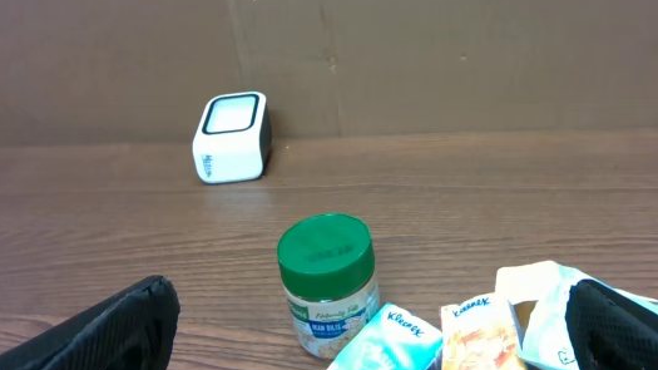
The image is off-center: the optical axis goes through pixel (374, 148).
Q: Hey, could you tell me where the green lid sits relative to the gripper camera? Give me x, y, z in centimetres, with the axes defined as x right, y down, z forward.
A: -3.1, 7.2, 25.9
